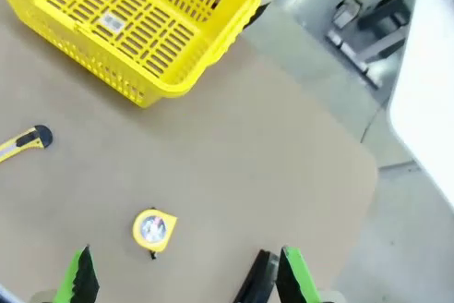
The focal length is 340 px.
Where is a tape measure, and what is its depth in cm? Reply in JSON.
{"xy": [152, 224], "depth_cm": 48.6}
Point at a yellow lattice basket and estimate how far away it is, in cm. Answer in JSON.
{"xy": [144, 0], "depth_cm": 56.7}
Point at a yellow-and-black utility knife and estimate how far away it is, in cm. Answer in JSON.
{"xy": [36, 138], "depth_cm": 47.1}
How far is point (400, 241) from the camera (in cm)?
175.8
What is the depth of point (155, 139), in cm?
53.0
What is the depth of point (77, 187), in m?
0.487
